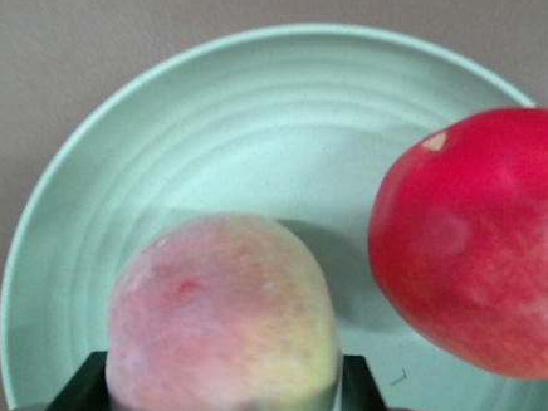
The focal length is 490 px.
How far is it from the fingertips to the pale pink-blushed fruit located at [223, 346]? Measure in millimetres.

53 mm.

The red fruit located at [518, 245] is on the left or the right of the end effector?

Right.

